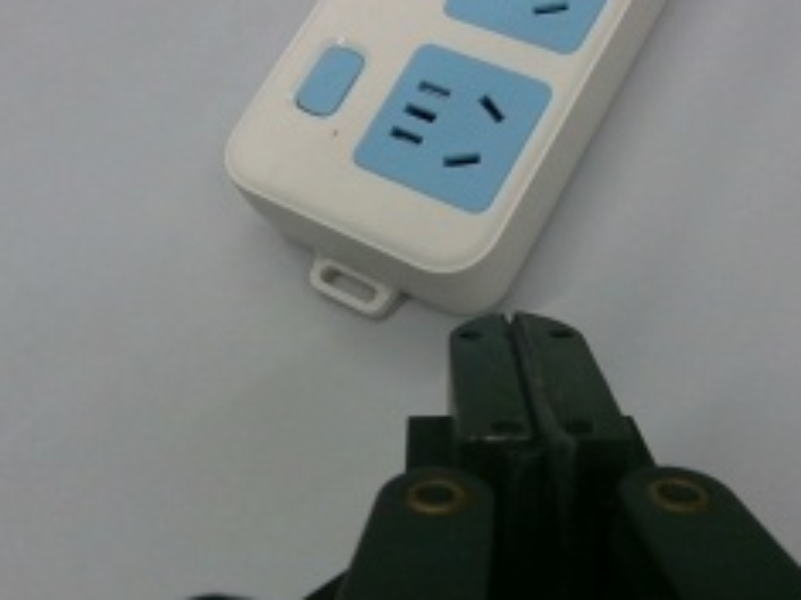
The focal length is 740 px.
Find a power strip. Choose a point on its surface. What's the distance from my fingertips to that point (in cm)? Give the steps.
Where the fingertips would meet: pixel (513, 373), depth ≈ 11.4 cm
Power strip: pixel (427, 110), depth ≈ 16.3 cm
Forward = object depth − fingertip depth = 16.3 − 11.4 = 4.9 cm
Right of the fingertips ≈ -1.5 cm
Down from the fingertips ≈ -5.5 cm
Total distance = √(forward² + right² + down²) = √(4.9² + (-1.5)² + (-5.5)²) = 7.5 cm
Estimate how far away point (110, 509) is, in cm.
18.0
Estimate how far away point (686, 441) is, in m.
0.161
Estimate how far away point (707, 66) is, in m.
0.188
